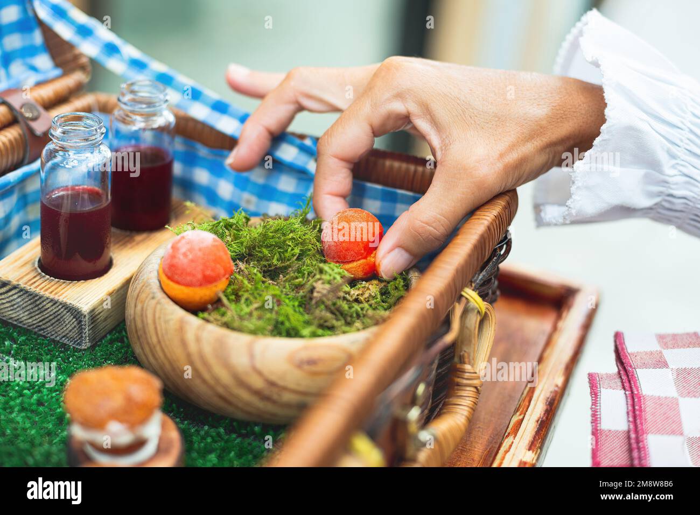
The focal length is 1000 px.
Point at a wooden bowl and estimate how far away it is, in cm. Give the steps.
Pixel: (231, 355)
Endpoints: (126, 322), (350, 379)
Span in the image = sqrt((350 - 126)^2 + (379 - 322)^2) = 231 px
Real span ≈ 10.7 cm
Depth = focal length * real span / span in the image = 1000 * 10.7 / 231 = 46.3 cm
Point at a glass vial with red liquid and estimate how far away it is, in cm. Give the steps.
Pixel: (75, 199)
Endpoints: (75, 279), (76, 112)
Span in the image = sqrt((76 - 75)^2 + (279 - 112)^2) = 167 px
Real span ≈ 9.0 cm
Depth = focal length * real span / span in the image = 1000 * 9.0 / 167 = 53.9 cm
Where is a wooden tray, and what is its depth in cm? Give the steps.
Pixel: (527, 338)
Endpoints: (496, 465), (557, 277)
Span in the image = sqrt((557 - 496)^2 + (465 - 277)^2) = 198 px
Real span ≈ 12.2 cm
Depth = focal length * real span / span in the image = 1000 * 12.2 / 198 = 61.6 cm
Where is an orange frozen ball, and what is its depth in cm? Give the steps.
Pixel: (195, 269)
Endpoints: (182, 307), (208, 232)
Span in the image = sqrt((208 - 182)^2 + (307 - 232)^2) = 79 px
Real span ≈ 3.8 cm
Depth = focal length * real span / span in the image = 1000 * 3.8 / 79 = 48.1 cm
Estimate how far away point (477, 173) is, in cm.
53.4
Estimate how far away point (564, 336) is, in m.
0.641
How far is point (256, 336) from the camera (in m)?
0.460
